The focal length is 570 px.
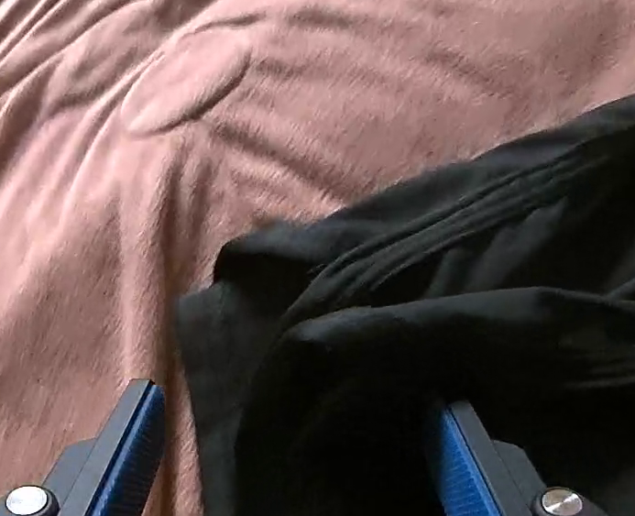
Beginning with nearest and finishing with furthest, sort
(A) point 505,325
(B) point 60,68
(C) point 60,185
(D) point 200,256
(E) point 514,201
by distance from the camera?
1. (A) point 505,325
2. (E) point 514,201
3. (D) point 200,256
4. (C) point 60,185
5. (B) point 60,68

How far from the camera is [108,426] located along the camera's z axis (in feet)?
0.318

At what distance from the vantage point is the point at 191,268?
15.1cm

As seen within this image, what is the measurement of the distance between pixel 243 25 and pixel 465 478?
0.553ft

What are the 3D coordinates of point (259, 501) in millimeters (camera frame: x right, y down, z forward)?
(-13, 57, 122)

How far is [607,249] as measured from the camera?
0.128 metres

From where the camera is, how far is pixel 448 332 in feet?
0.360

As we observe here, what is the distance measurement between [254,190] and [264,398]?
6.1 cm

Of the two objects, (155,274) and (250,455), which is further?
(155,274)

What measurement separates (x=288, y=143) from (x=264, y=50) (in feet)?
0.141

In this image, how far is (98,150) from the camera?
0.602ft

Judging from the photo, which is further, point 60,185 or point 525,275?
point 60,185

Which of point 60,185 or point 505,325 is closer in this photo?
point 505,325

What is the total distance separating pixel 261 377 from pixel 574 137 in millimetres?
98

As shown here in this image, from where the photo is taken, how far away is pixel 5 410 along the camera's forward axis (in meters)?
0.147

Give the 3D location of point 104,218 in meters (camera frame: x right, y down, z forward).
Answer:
(-0.066, -0.012, 0.166)

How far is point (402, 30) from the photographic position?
172mm

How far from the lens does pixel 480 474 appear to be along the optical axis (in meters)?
0.087

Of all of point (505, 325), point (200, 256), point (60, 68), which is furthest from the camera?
point (60, 68)

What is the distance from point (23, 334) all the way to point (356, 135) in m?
0.118

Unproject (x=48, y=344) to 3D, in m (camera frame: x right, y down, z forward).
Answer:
(-0.080, 0.026, 0.153)

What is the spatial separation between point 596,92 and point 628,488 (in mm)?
110

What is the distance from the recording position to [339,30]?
177mm
